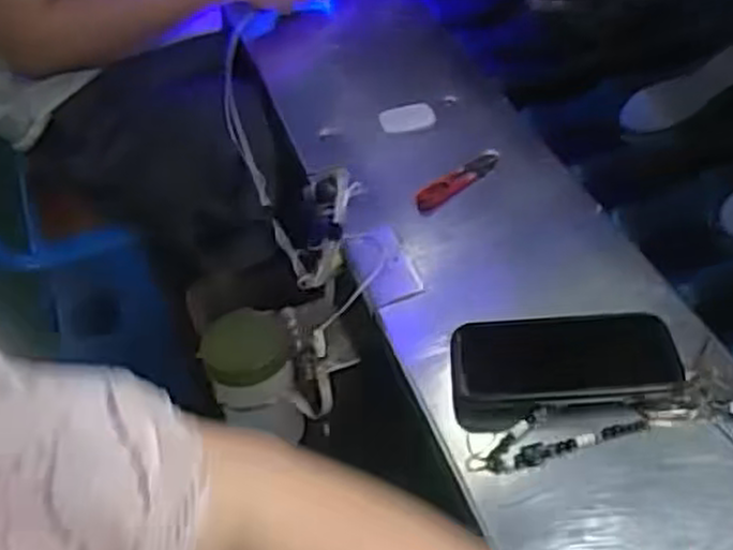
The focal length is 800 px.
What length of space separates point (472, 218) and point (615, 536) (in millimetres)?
314

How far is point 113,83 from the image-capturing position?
0.955 metres

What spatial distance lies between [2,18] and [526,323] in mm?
630

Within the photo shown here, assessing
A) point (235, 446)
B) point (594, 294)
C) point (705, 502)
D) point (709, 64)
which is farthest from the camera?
point (709, 64)

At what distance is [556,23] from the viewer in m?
0.976

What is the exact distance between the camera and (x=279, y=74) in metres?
0.948

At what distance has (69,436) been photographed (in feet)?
0.801

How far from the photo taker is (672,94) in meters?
0.848

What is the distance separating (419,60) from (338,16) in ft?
0.516

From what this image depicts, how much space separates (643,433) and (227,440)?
1.105ft

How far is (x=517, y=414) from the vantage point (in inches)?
22.78

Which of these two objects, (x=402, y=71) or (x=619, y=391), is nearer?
(x=619, y=391)

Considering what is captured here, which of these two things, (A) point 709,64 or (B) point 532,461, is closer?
(B) point 532,461

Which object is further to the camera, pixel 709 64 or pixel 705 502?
pixel 709 64

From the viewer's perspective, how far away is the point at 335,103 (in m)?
0.878

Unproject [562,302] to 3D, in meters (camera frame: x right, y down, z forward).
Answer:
(0.161, 0.022, 0.649)

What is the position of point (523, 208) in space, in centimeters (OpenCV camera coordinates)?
(14.8, -6.3, 73.8)

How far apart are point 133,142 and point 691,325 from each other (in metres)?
0.655

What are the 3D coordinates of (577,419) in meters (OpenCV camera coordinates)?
(0.151, 0.101, 0.574)

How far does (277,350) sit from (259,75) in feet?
1.266

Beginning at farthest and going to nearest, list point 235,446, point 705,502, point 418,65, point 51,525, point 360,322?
point 418,65 > point 360,322 > point 705,502 > point 235,446 > point 51,525

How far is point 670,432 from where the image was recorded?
565 millimetres

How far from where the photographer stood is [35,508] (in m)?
0.240
